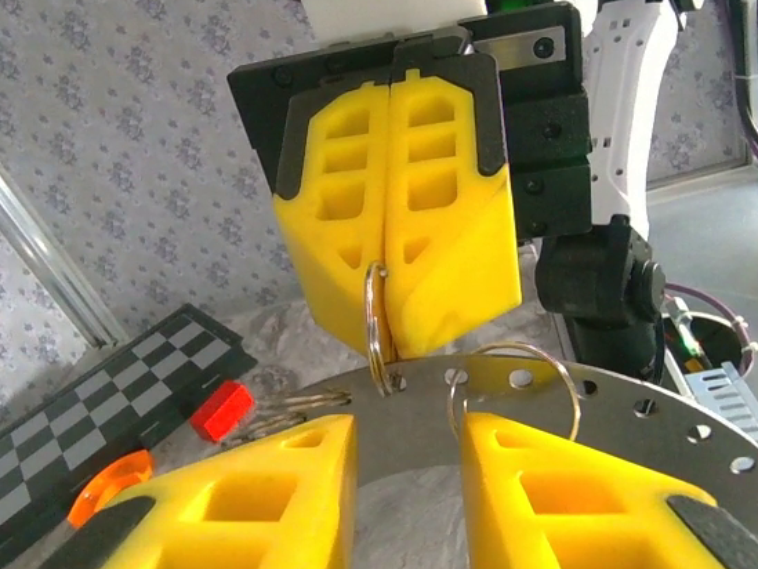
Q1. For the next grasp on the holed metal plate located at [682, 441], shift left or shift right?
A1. right

